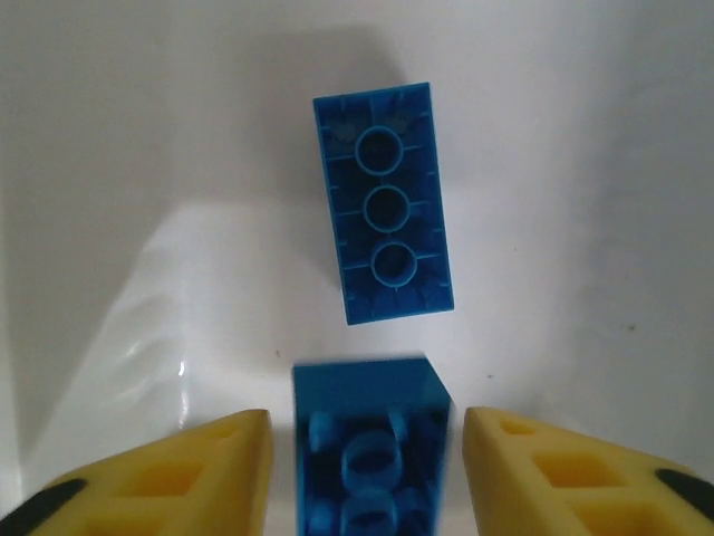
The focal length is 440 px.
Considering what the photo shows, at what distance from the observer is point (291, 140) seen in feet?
0.460

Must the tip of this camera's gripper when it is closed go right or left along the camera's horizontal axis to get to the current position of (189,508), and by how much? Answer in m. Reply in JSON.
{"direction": "left", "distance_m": 0.025}

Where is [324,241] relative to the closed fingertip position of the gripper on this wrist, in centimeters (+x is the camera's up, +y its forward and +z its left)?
(4.3, 5.3, 1.4)

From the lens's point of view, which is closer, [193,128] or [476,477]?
[476,477]

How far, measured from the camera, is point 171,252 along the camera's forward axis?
0.475ft

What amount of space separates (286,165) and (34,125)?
83 mm

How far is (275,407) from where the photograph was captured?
159mm

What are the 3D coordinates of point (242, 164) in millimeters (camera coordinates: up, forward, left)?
(34, 141, 38)

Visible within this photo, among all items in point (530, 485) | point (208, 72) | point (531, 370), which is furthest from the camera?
point (531, 370)

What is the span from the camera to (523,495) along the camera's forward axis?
62 millimetres

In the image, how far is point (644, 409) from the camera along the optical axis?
0.519 ft

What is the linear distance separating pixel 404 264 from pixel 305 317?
0.047 meters

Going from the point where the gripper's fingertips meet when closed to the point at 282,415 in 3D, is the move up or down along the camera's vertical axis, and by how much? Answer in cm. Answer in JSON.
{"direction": "down", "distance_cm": 2.0}

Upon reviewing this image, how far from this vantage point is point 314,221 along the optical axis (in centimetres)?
14.6

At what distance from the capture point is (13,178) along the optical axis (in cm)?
14.3

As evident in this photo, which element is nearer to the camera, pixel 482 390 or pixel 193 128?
pixel 193 128

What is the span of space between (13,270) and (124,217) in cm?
4.7

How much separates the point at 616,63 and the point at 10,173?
0.198 m

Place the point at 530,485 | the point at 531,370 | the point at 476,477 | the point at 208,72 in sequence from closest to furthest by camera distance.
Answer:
1. the point at 530,485
2. the point at 476,477
3. the point at 208,72
4. the point at 531,370

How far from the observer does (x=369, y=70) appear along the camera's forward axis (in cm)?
13.6

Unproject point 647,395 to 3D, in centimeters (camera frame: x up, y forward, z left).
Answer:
(-4.6, 15.7, -10.5)

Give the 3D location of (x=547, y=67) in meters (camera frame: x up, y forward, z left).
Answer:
(0.063, 0.135, -0.059)

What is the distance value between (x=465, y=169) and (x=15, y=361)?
171 millimetres

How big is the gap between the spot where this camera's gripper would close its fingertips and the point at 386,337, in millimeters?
61

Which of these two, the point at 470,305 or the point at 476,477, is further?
the point at 470,305

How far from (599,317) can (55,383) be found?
0.195m

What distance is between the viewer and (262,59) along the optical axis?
13.5 cm
